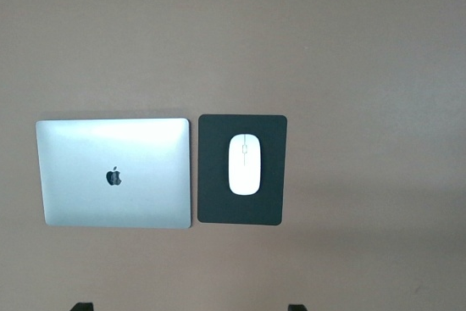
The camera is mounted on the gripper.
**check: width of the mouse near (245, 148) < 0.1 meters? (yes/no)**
yes

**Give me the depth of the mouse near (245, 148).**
Around 59.9 centimeters.

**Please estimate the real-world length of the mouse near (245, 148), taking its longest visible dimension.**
It comes to about 11.2 centimeters.

